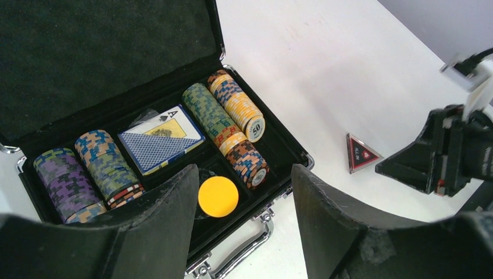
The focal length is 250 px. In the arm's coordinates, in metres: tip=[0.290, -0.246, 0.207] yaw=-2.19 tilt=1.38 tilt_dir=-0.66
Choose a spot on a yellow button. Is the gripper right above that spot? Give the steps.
Yellow button: pixel (218, 191)
Where the gripper would land: (217, 222)
Offset right in the picture ~ -0.001 m
Offset up in the picture ~ 0.035 m
Picture right, in the arm's axes = (cos(yaw), sin(yaw)) = (cos(-2.19), sin(-2.19)) = (-0.580, -0.814)
Picture up, in the arm's axes = (-sin(yaw), cos(yaw)) = (0.814, -0.580)
Move = offset right * picture right + offset up * picture up = -0.001 * (-0.580, -0.814) + 0.035 * (0.814, -0.580) = (0.029, -0.019) m
Target = tip + move = (0.290, -0.246) + (0.029, -0.019) = (0.319, -0.265) m
Length of the move = sqrt(0.029**2 + (-0.019)**2) = 0.035 m
Lined up (within 0.02 m)? 0.035 >= 0.02, so no
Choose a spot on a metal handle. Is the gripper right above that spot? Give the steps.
Metal handle: pixel (242, 254)
Where the gripper would land: (217, 222)
Offset right in the picture ~ 0.033 m
Offset up in the picture ~ -0.034 m
Picture right, in the arm's axes = (cos(yaw), sin(yaw)) = (cos(-2.19), sin(-2.19)) = (-0.580, -0.814)
Picture up, in the arm's axes = (-sin(yaw), cos(yaw)) = (0.814, -0.580)
Move = offset right * picture right + offset up * picture up = 0.033 * (-0.580, -0.814) + (-0.034) * (0.814, -0.580) = (-0.047, -0.007) m
Target = tip + move = (0.290, -0.246) + (-0.047, -0.007) = (0.243, -0.253) m
Length of the move = sqrt((-0.047)**2 + (-0.007)**2) = 0.048 m
Lined up (within 0.02 m)? 0.048 >= 0.02, so no
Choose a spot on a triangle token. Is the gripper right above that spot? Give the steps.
Triangle token: pixel (363, 156)
Where the gripper would land: (217, 222)
Offset right in the picture ~ 0.233 m
Offset up in the picture ~ 0.112 m
Picture right, in the arm's axes = (cos(yaw), sin(yaw)) = (cos(-2.19), sin(-2.19)) = (-0.580, -0.814)
Picture up, in the arm's axes = (-sin(yaw), cos(yaw)) = (0.814, -0.580)
Move = offset right * picture right + offset up * picture up = 0.233 * (-0.580, -0.814) + 0.112 * (0.814, -0.580) = (-0.044, -0.255) m
Target = tip + move = (0.290, -0.246) + (-0.044, -0.255) = (0.246, -0.501) m
Length of the move = sqrt((-0.044)**2 + (-0.255)**2) = 0.259 m
Lined up (within 0.02 m)? 0.259 >= 0.02, so no
